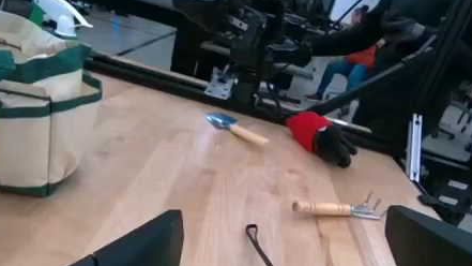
In this image, should the gripper shift left or right to narrow the gap between itself and the bag at x=3, y=97?
left
In image terms, is the needed movement of the round wooden handle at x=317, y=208 to the left or to the right to align it with the gripper?
left
In camera depth, does carrying the bag at x=3, y=97 to the round wooden handle take it farther from the lens or closer to the lens?
farther
What's the vertical direction in the image for the gripper to approach the bag at x=3, y=97?
up
Which way does the bag at x=3, y=97 have to go in the picture to reach the round wooden handle? Up or down?
down
